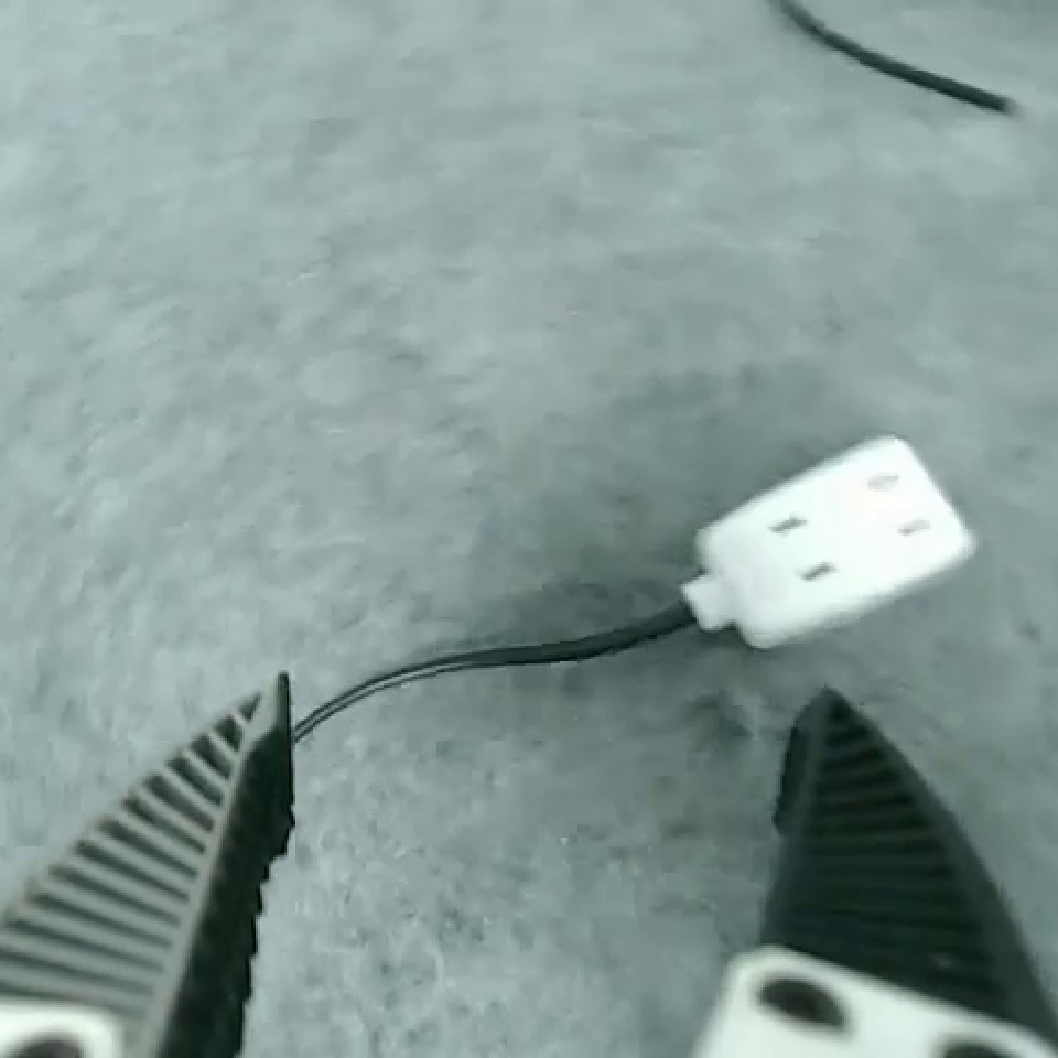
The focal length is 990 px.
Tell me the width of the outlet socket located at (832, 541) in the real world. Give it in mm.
33 millimeters.
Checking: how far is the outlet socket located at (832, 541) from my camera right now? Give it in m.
0.215 meters.
